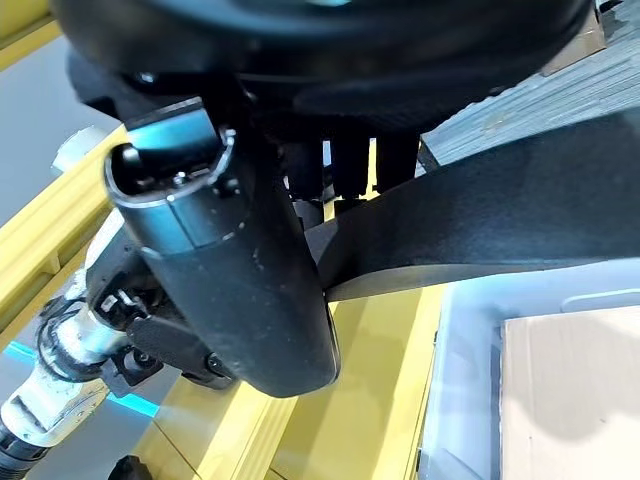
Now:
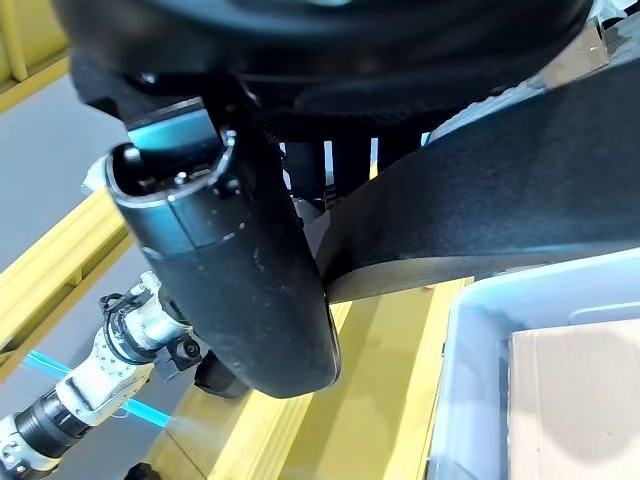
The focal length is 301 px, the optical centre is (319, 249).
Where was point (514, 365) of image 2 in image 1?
[506, 352]
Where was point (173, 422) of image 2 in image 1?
[162, 412]
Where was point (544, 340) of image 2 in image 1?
[537, 327]
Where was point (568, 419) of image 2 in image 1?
[560, 406]
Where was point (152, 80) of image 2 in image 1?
on the gripper
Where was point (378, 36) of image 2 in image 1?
on the gripper
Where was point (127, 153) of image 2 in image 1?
on the gripper
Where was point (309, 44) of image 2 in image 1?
on the gripper
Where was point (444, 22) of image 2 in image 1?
on the gripper
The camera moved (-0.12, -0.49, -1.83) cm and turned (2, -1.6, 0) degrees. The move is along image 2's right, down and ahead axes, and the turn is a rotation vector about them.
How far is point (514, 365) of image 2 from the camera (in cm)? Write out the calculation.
In image 1: (506, 352)
Lens distortion: small
Corrected for the turn = (506, 352) rotated by (-2, 1.6, 0) degrees = (520, 366)
Parallax in x = 520 - 514 = 6 px, too small to triangulate
Depth ≈ 50.1 cm
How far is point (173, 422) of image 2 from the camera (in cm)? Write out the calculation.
In image 1: (162, 412)
Lens distortion: small
Corrected for the turn = (162, 412) rotated by (-2, 1.6, 0) degrees = (170, 423)
Parallax in x = 170 - 173 = -3 px, too small to triangulate
Depth ≈ 77.3 cm
